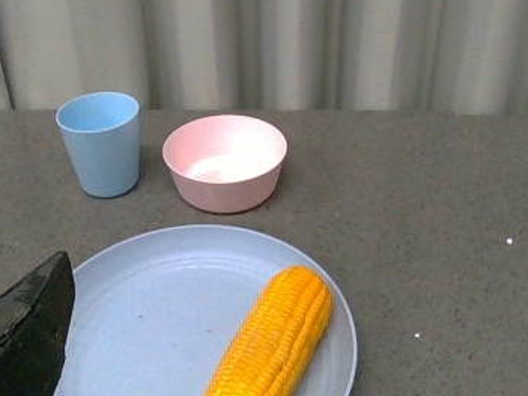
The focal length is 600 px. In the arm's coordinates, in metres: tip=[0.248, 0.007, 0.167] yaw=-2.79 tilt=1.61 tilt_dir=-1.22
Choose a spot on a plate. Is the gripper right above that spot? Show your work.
Plate: pixel (169, 294)
Where the gripper would land: below the picture
Gap right in the picture ≈ -0.087 m
Gap up in the picture ≈ 0.277 m
Picture right, in the arm's axes = (cos(yaw), sin(yaw)) = (cos(-2.79), sin(-2.79)) = (-0.939, -0.344)
Picture up, in the arm's axes = (-sin(yaw), cos(yaw)) = (0.344, -0.939)
Move = gap right · picture right + gap up · picture up = -0.087 · (-0.939, -0.344) + 0.277 · (0.344, -0.939) = (0.177, -0.230) m
Goal = tip + move = (0.248, 0.007) + (0.177, -0.230) = (0.425, -0.223) m
Length of the move = √(0.177² + (-0.230)²) = 0.290 m
Lined up (within 0.02 m)? 0.290 ≥ 0.02, so no
